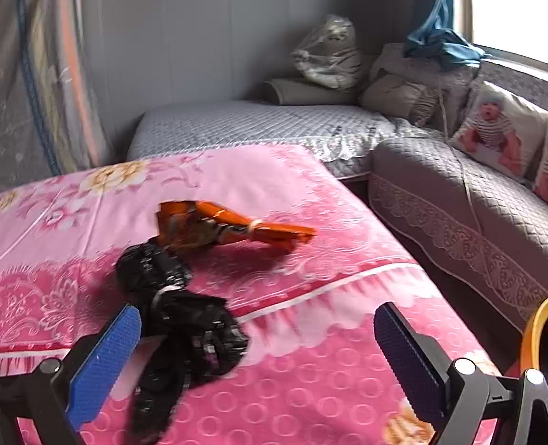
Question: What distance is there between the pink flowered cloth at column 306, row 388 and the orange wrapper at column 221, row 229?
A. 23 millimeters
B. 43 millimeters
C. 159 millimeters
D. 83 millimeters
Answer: C

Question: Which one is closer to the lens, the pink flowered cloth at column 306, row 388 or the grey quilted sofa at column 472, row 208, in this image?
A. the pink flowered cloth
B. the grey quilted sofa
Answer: A

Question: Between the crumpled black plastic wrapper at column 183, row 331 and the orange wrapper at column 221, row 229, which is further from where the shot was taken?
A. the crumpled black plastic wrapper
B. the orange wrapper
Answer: B

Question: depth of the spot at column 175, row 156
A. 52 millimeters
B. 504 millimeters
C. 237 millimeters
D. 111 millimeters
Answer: B

